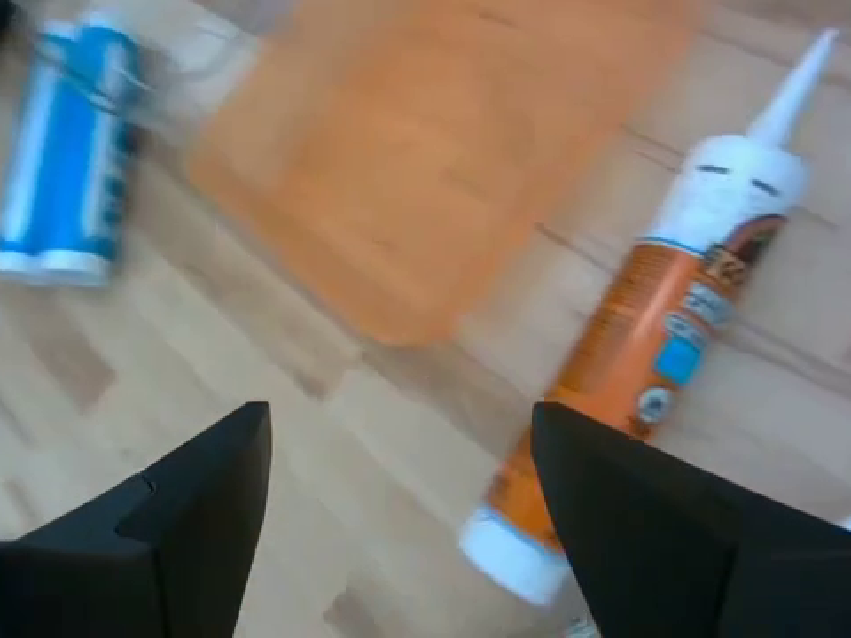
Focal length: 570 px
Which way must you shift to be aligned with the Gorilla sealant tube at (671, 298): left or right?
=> That's right.
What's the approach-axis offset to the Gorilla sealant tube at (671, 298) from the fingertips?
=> 0.128m forward.
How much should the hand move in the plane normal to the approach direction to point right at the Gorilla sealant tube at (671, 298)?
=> Move the gripper 0.124m right and 0.021m down.
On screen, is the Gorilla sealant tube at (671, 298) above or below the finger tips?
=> The Gorilla sealant tube at (671, 298) appears above the finger tips in the camera image.
